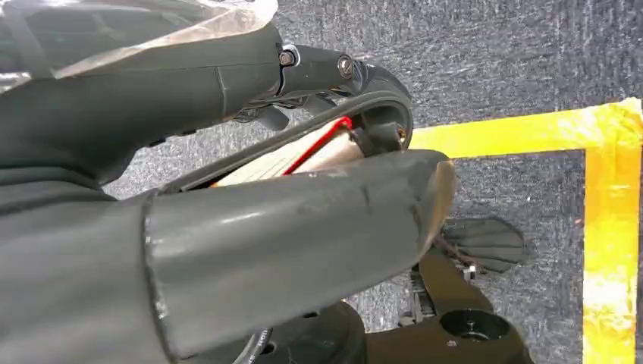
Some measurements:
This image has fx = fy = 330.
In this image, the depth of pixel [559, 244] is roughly 515 mm.
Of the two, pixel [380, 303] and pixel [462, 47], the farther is pixel [380, 303].
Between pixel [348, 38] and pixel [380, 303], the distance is 574 mm.
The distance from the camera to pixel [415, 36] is 609 mm.
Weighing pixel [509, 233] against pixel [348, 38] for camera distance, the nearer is pixel [509, 233].
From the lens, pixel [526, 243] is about 540 mm away.
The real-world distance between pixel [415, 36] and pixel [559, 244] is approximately 439 mm.
